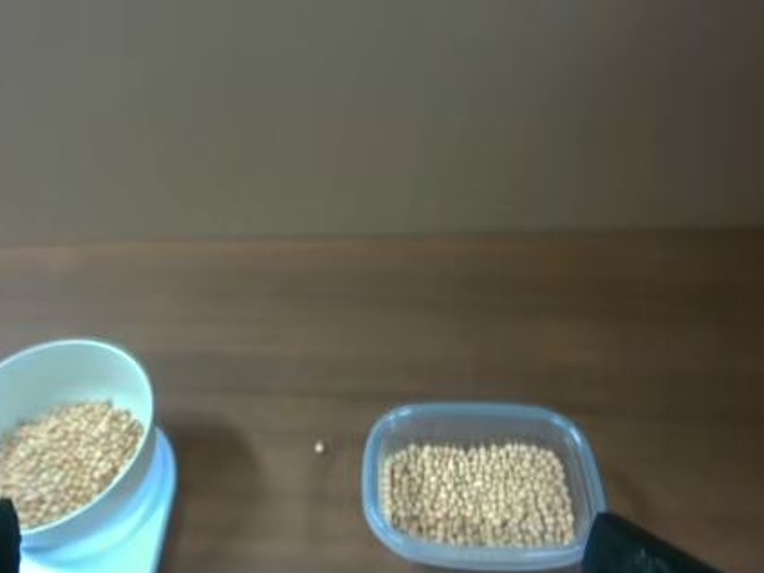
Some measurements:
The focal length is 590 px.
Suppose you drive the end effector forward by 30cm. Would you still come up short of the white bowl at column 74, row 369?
yes

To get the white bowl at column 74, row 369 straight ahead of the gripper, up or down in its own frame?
You'd move down.

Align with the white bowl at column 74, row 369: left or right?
The white bowl at column 74, row 369? left.

